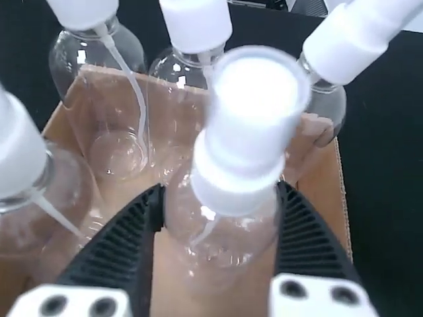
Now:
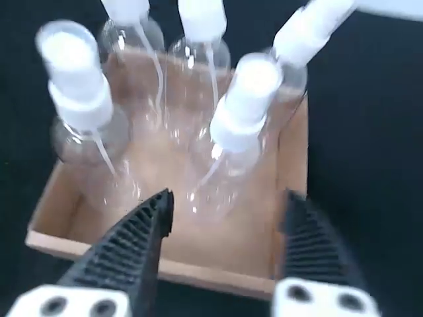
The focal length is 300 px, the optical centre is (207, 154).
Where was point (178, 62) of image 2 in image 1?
[163, 83]
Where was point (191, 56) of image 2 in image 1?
[182, 76]
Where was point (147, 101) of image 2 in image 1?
[126, 133]
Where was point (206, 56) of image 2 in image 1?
[203, 75]
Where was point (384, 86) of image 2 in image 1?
[416, 111]
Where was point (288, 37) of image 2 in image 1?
[322, 48]
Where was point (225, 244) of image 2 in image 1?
out of view
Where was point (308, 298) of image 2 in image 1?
on the gripper
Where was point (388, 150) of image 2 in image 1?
out of view
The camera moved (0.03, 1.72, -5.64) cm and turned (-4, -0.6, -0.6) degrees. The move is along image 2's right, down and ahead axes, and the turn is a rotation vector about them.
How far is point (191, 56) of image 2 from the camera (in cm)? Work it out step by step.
In image 1: (182, 76)
Lens distortion: small
With the camera's turn undone = (182, 76) rotated by (4, 0.6, 0.6) degrees = (186, 53)
Disparity in x = 186 − 191 = -5 px, too small to triangulate
Depth by eye ≈ 19.7 cm
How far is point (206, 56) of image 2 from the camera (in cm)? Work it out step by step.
In image 1: (203, 75)
Lens distortion: small
With the camera's turn undone = (203, 75) rotated by (4, 0.6, 0.6) degrees = (207, 52)
Disparity in y = 52 − 56 = -4 px, too small to triangulate
Depth by eye ≈ 19.4 cm
